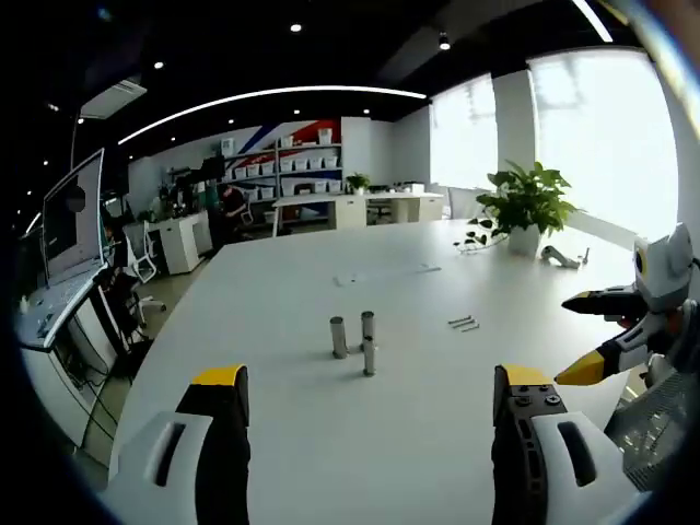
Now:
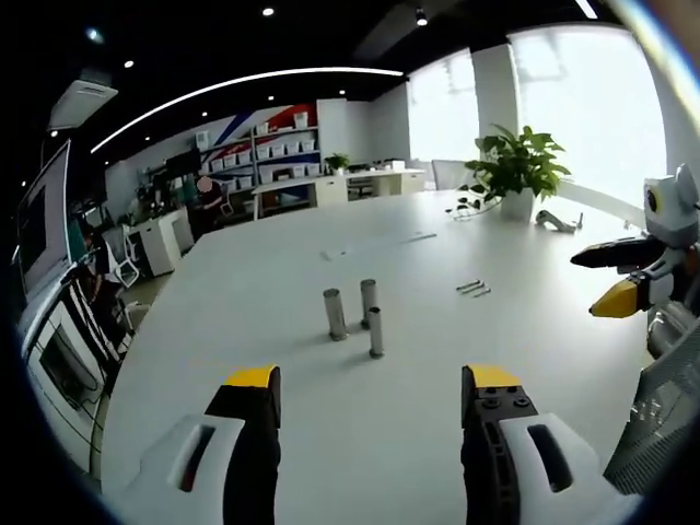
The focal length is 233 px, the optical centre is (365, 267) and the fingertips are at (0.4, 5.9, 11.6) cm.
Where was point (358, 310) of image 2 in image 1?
[358, 335]
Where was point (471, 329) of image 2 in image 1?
[456, 359]
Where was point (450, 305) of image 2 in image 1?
[443, 336]
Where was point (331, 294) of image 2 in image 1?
[337, 321]
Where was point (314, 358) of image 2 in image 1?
[316, 372]
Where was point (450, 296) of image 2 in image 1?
[443, 329]
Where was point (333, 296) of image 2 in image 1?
[337, 323]
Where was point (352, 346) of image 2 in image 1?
[351, 364]
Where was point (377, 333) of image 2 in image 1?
[370, 357]
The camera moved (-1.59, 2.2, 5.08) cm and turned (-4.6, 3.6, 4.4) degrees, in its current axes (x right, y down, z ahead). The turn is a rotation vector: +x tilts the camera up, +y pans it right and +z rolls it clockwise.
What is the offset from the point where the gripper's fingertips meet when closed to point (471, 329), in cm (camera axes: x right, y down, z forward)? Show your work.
In image 1: (456, 359)
Lens distortion: large, but it has little effect on this depth
With the camera's turn undone = (456, 359) rotated by (4.6, -3.6, -4.4) degrees = (443, 330)
Parallax in x = 443 - 471 = -28 px
Pixels from centre = 443 - 365 = 78 px
Depth = (focal length * move right - pixels from centre * move ahead) / parallax = (233 * (-1.59) - 78 * 5.08) / (-28) = (-370.47 - 396.24) / (-28) = -766.71 / (-28) = 27.4 cm
Right of the camera ~ 13.9 cm
Down from the camera ~ 8.1 cm
From the fingertips = (right, down, depth) - fingertips = (13.9, 8.1, 27.4) - (0.4, 5.9, 11.6) = (13.5, 2.2, 15.8) cm
Would the fingertips close on that exact spot? no
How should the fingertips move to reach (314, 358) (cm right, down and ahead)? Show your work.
In image 1: (316, 372)
Lens distortion: small
With the camera's turn undone = (316, 372) rotated by (4.6, -3.6, -4.4) degrees = (310, 355)
Parallax in x = 310 - 314 = -4 px, too small to triangulate
Estimated depth ~ 25.1 cm
Right of the camera ~ -5.9 cm
Down from the camera ~ 10.5 cm
From the fingertips = (right, down, depth) - fingertips = (-5.9, 10.5, 25.1) - (0.4, 5.9, 11.6) = (-6.3, 4.6, 13.5) cm
Would the fingertips close on that exact spot? no
